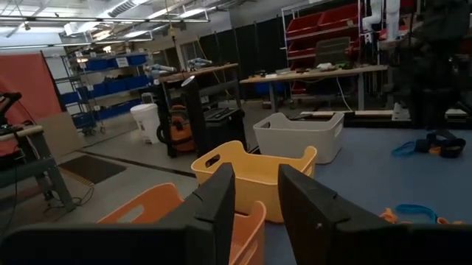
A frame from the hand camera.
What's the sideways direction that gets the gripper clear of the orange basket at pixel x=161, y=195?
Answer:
Right.
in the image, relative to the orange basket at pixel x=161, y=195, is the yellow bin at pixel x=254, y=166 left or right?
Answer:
Right.
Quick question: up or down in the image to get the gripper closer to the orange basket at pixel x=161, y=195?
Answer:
Down.
